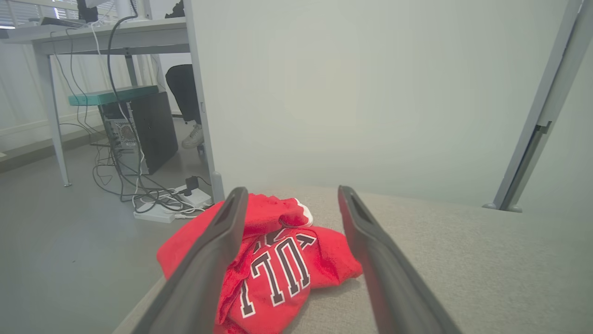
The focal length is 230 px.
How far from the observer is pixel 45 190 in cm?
125.7

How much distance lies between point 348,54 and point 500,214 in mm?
518

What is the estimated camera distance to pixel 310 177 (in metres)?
0.808

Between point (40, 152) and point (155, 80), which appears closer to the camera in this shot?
point (40, 152)

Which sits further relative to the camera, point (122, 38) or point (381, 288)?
point (122, 38)

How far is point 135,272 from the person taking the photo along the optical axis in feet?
2.486

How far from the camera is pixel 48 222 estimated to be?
99.2cm

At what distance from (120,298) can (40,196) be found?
1061 millimetres

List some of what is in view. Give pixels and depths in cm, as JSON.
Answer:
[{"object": "garment", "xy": [273, 259], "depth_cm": 25.0}]

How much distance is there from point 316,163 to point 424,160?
0.334 m

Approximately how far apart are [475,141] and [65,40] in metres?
1.518

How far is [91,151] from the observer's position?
1.854 m

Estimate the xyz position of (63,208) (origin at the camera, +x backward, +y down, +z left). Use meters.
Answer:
(-1.099, 0.158, 1.168)

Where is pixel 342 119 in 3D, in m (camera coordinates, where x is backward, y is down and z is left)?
(-0.702, -0.176, -0.143)

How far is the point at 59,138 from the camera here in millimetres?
1179

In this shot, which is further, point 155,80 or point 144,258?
point 155,80

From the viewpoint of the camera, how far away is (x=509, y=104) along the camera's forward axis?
575mm

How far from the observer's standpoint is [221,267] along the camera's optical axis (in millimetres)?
75
